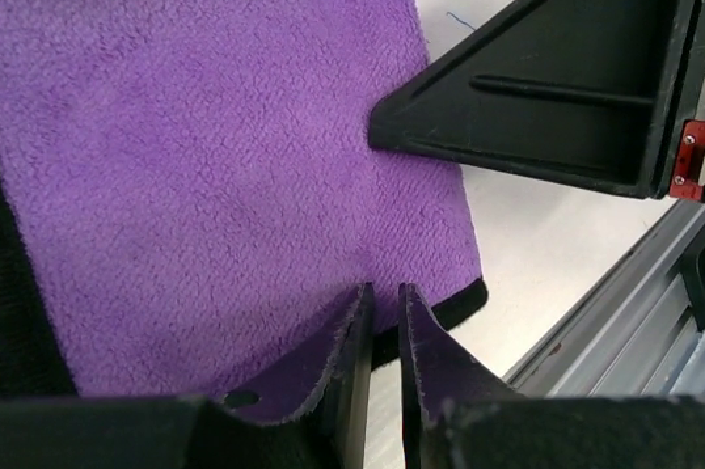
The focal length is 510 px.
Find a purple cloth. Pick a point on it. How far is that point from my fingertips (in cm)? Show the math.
Where the fingertips would meet: at (387, 294), depth ≈ 14.8 cm
Purple cloth: at (195, 47), depth ≈ 12.9 cm
Ahead = object depth − fingertip depth = 12.9 − 14.8 = -1.9 cm
Right of the fingertips ≈ -4.8 cm
Down from the fingertips ≈ -6.6 cm
Distance = √(ahead² + right² + down²) = √((-1.9)² + (-4.8)² + (-6.6)²) = 8.4 cm
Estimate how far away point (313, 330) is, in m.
0.11
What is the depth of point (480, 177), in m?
0.21
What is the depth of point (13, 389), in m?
0.10
